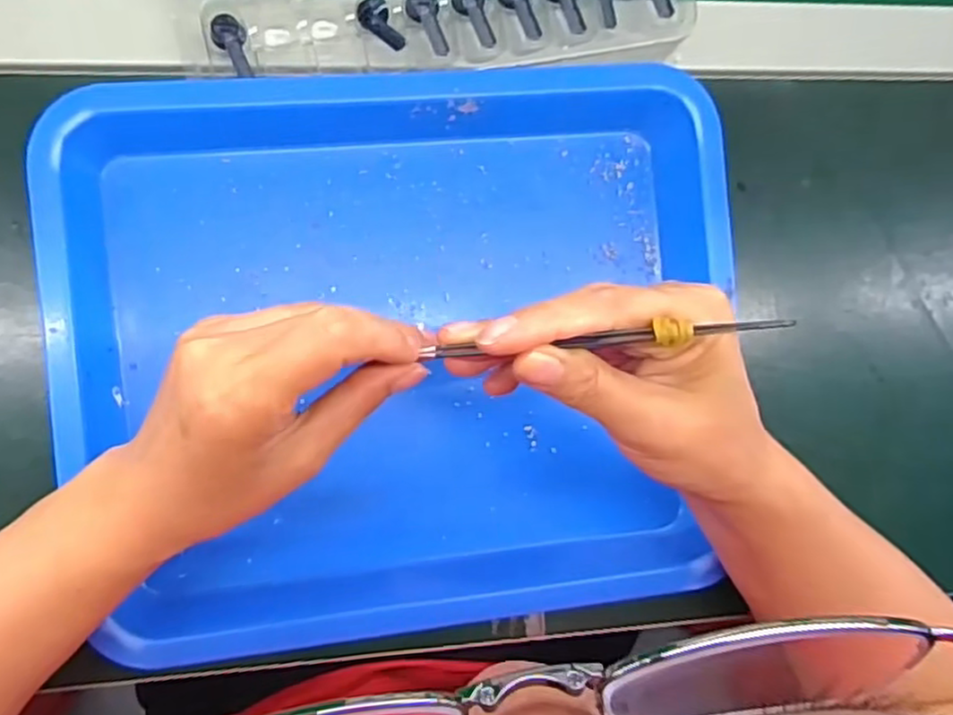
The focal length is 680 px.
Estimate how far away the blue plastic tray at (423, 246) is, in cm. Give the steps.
Edges: (35, 277), (736, 277)
Actual size across the line of sight ≈ 34.5 cm
Size in the image = 736 - 35 = 701 px
Depth = focal length × actual size / size in the image = 680 × 34.5 / 701 = 33.5 cm
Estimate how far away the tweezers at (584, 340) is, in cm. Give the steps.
Edges: (420, 356), (795, 323)
Actual size across the line of sight ≈ 12.8 cm
Size in the image = √((795 - 420)² + (356 - 323)²) = 376 px
Depth = focal length × actual size / size in the image = 680 × 12.8 / 376 = 23.1 cm
